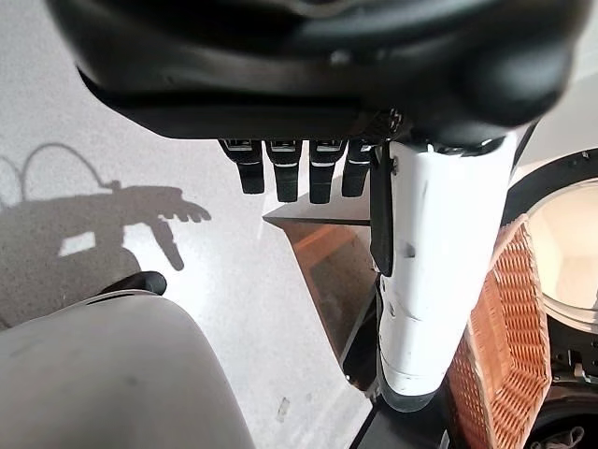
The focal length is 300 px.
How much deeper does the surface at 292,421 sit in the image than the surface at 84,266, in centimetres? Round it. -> 15
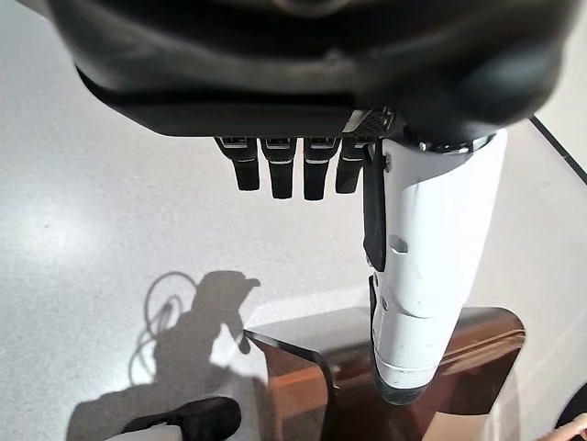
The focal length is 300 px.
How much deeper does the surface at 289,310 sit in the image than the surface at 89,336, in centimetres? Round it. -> 14
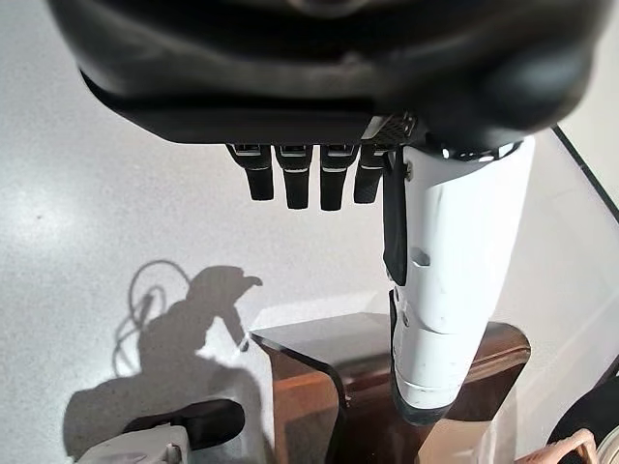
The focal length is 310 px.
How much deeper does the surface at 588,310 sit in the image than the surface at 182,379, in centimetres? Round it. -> 53
